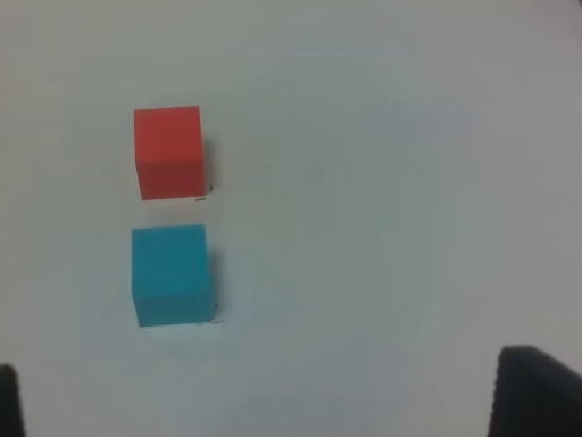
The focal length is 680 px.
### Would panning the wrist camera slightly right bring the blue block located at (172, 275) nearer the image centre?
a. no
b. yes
a

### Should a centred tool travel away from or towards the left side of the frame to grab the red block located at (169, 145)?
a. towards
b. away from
a

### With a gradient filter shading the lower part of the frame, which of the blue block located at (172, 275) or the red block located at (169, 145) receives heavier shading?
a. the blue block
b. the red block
a

